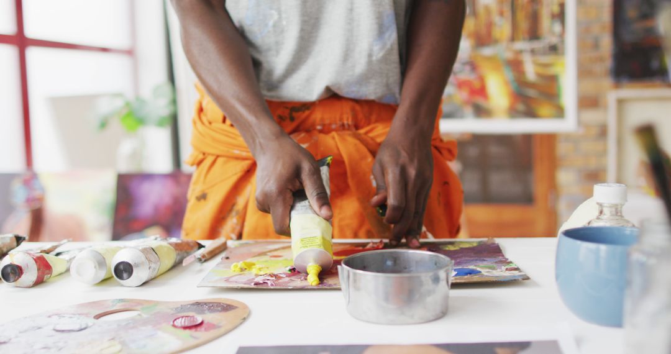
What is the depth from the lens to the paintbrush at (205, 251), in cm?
79.6
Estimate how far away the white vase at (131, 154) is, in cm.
290.4
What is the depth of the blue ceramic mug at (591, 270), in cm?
47.9
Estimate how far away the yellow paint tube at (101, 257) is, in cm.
66.2
